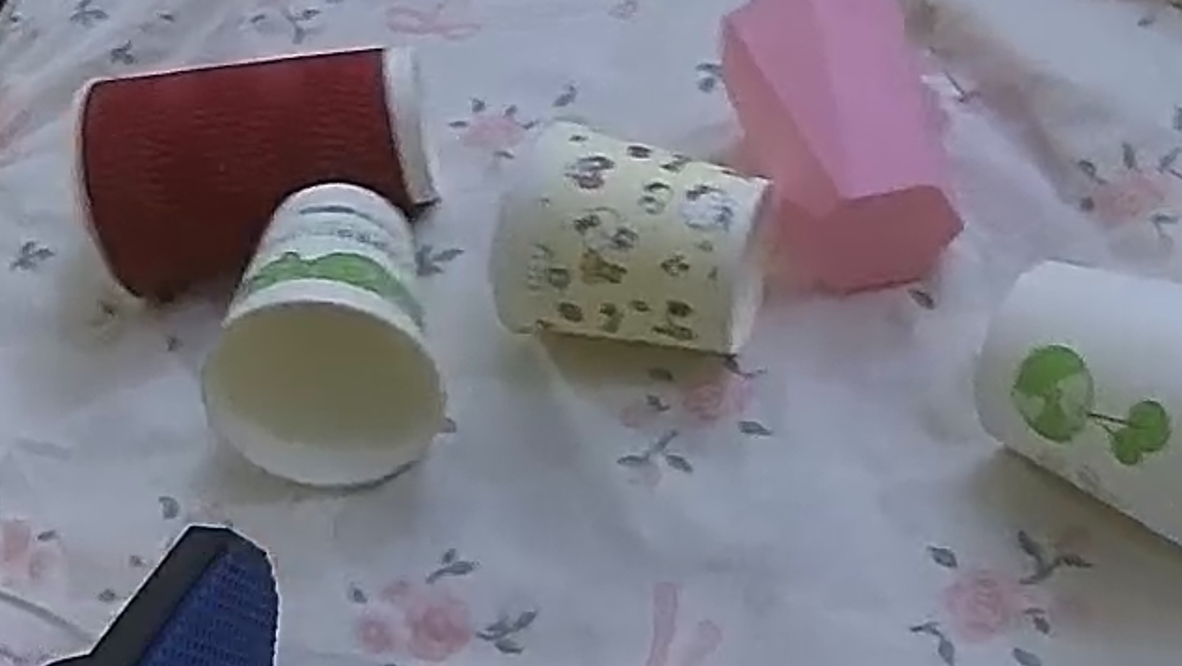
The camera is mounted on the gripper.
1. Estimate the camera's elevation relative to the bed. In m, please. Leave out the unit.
0.276
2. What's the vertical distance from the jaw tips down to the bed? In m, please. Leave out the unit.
0.159
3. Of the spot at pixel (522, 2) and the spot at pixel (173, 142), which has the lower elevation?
spot at pixel (522, 2)
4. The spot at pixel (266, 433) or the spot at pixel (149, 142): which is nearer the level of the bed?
spot at pixel (266, 433)
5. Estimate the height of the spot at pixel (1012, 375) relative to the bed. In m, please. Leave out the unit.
0.037
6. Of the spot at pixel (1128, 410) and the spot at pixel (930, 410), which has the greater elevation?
spot at pixel (1128, 410)
